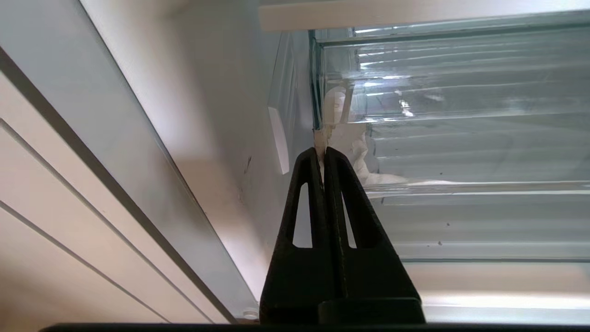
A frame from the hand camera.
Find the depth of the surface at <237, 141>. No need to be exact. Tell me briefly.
The camera is separated from the surface at <237, 141> by 12 centimetres.
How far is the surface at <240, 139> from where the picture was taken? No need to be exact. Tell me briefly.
The range from the camera to the surface at <240, 139> is 12 centimetres.
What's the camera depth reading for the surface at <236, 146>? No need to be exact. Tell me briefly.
The camera sees the surface at <236, 146> at a depth of 12 centimetres.
